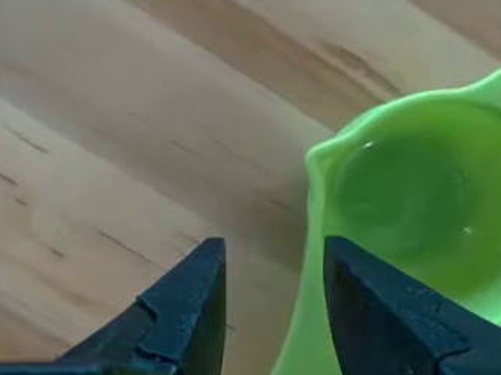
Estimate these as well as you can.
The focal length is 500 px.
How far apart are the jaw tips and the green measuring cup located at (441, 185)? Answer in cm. 7.1 cm.
